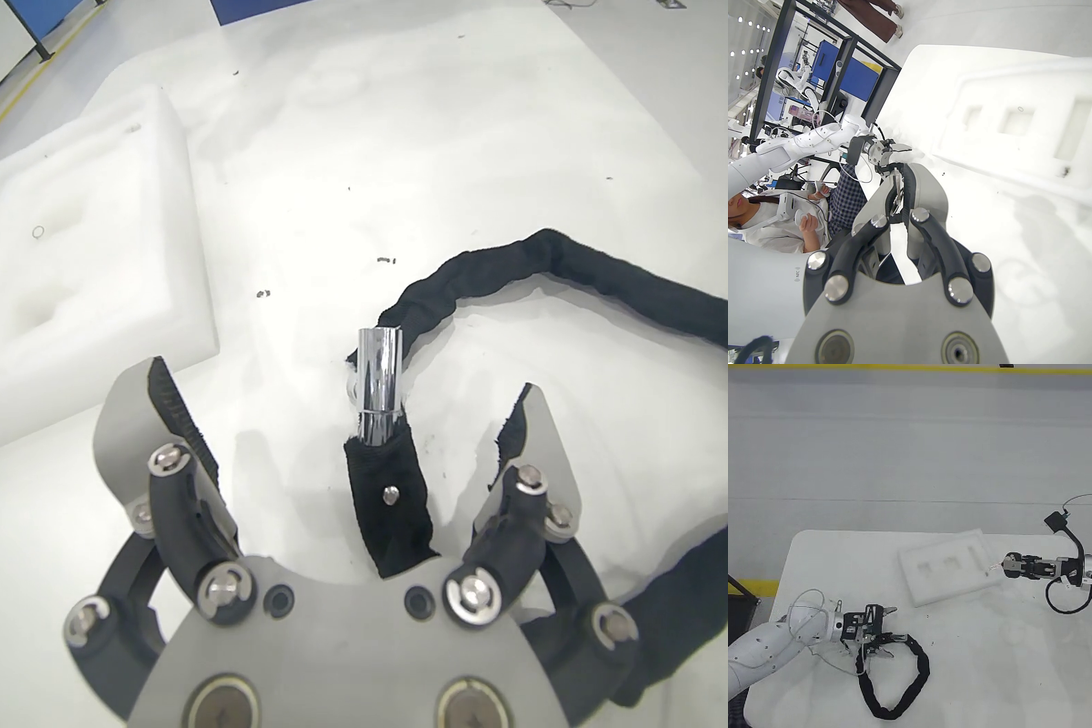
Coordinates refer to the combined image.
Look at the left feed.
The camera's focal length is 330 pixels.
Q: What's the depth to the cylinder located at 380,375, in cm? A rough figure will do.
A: 13
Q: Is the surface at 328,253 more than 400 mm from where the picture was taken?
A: no
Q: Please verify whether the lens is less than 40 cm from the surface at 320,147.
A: yes
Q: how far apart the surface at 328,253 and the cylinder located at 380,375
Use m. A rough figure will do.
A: 0.12
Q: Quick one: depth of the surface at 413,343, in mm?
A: 175
